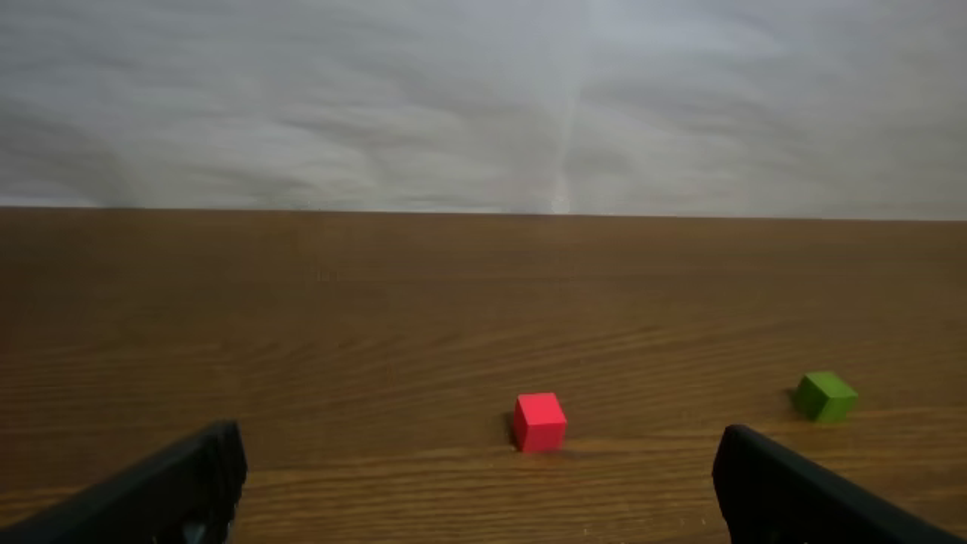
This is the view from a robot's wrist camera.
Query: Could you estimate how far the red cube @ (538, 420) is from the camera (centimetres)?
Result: The camera is 31.0 cm from the red cube @ (538, 420).
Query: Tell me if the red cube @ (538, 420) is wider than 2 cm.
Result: Yes.
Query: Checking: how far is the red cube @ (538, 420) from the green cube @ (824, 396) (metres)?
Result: approx 0.225 m
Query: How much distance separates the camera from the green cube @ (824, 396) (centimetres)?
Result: Approximately 36.0 cm.
